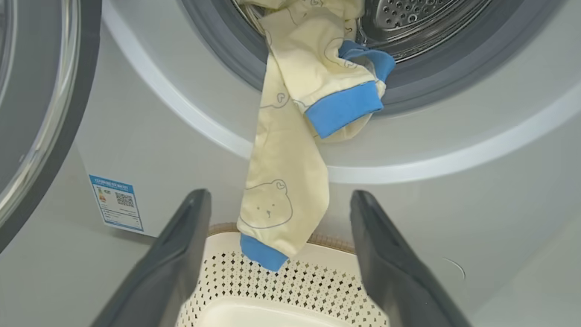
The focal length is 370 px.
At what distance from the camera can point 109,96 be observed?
0.386 m

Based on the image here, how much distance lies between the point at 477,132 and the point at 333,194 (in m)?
0.164

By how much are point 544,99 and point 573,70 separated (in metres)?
0.032

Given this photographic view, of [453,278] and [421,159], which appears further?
[453,278]

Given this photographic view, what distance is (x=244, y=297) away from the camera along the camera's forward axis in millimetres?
519

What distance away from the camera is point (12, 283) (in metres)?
0.513

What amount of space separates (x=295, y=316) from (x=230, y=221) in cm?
16.5

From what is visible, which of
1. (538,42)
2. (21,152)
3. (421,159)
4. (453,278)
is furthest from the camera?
(453,278)

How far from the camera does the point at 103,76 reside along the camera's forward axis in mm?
370

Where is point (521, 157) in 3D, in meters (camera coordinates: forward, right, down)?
(0.355, 0.221, -0.006)

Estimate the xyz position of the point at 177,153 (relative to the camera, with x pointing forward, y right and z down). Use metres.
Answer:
(0.429, -0.135, -0.012)

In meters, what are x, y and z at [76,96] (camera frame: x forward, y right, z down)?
(0.293, -0.179, -0.056)

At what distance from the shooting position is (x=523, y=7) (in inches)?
11.20

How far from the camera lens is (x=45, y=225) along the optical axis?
0.578 metres

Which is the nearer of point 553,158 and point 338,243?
point 553,158

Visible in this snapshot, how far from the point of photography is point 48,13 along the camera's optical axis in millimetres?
185

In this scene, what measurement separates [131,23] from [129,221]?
31.5cm

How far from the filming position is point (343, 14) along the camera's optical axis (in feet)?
1.443

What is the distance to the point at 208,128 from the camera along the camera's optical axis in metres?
0.405

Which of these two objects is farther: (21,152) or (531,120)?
(531,120)

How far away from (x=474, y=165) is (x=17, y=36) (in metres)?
0.394

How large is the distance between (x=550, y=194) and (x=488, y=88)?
138mm

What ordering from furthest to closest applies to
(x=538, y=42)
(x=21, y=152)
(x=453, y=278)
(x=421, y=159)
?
(x=453, y=278)
(x=421, y=159)
(x=538, y=42)
(x=21, y=152)
